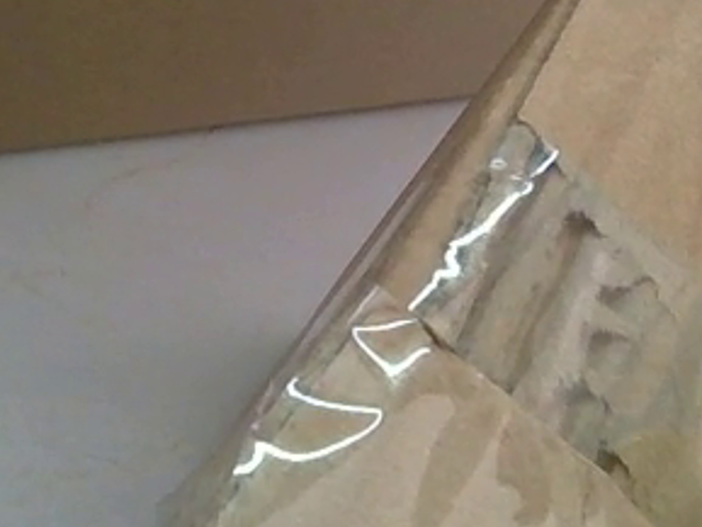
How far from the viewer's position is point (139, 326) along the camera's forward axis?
0.233 meters

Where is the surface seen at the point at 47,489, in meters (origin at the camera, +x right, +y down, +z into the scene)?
(-0.065, 0.048, 0.214)

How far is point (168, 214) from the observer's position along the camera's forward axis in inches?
9.64

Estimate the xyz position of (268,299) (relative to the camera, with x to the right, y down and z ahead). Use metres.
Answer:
(-0.021, 0.009, 0.244)

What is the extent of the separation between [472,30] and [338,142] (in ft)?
0.161

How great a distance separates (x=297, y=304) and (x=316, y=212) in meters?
0.027

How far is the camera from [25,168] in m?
0.239

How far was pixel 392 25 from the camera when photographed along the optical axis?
0.759 ft

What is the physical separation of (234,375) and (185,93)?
0.228 ft

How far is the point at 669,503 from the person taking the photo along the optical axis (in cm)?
8.9

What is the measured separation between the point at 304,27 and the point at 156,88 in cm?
3.9

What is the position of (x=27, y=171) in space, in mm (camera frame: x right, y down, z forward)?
(-80, -23, 239)

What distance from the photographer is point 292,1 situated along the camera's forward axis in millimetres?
208

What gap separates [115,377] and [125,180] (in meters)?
0.051

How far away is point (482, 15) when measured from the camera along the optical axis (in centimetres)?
24.2

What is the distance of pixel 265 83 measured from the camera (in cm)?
24.2

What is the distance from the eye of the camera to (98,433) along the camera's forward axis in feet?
0.725
